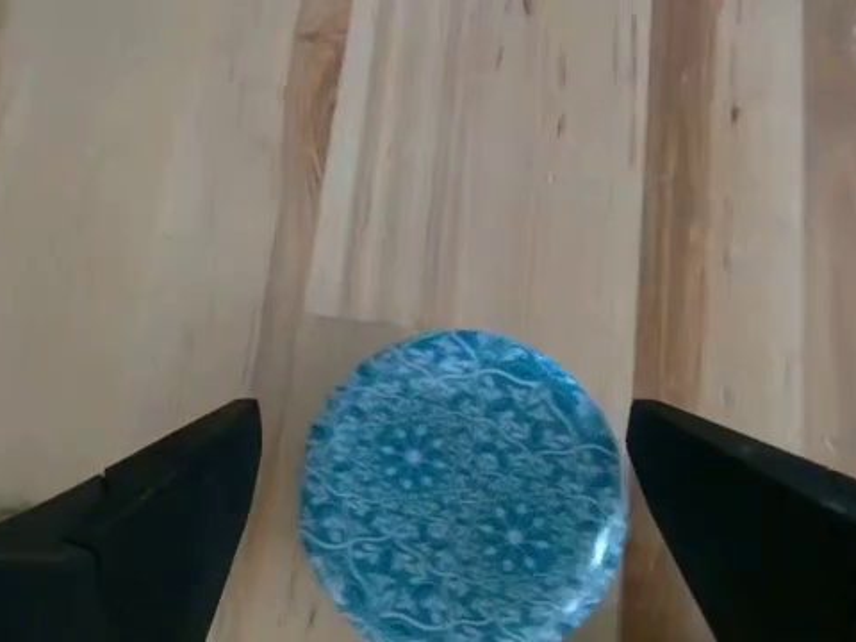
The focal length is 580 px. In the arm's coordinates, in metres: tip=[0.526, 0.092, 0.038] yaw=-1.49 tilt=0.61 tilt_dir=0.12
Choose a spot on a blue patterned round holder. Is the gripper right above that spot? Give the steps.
Blue patterned round holder: pixel (462, 482)
Spot straight below the gripper: (454, 421)
Error right in the image ≈ 0.000 m
Error up in the image ≈ -0.011 m
Image right, in the arm's axes = (cos(yaw), sin(yaw)) = (cos(-1.49), sin(-1.49)) = (0.081, -0.997)
Image up, in the arm's axes = (-sin(yaw), cos(yaw)) = (0.997, 0.081)
Move = error right × image right + error up × image up = 0.000 × (0.081, -0.997) + (-0.011) × (0.997, 0.081) = (-0.011, -0.001) m
Goal = tip + move = (0.526, 0.092) + (-0.011, -0.001) = (0.515, 0.091) m
Length of the move = √((-0.011)² + (-0.001)²) = 0.011 m
Lined up (within 0.02 m)? 0.011 < 0.02, so yes
